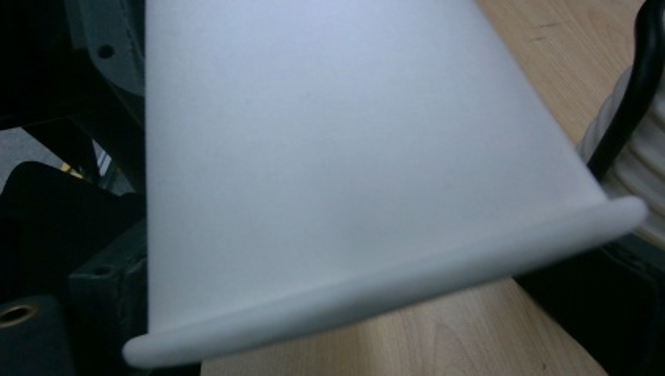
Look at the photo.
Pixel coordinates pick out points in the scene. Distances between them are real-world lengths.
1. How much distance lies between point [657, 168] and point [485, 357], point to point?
0.112 m.
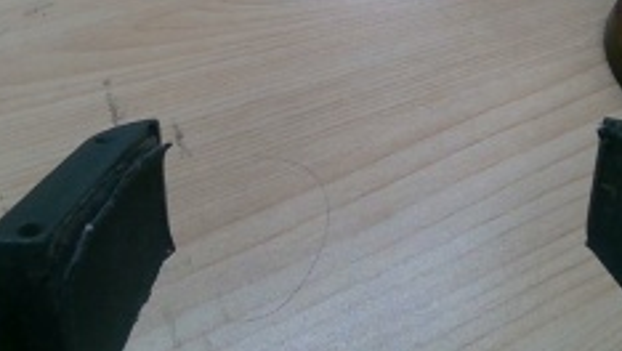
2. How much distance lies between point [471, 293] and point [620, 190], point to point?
0.104 m.
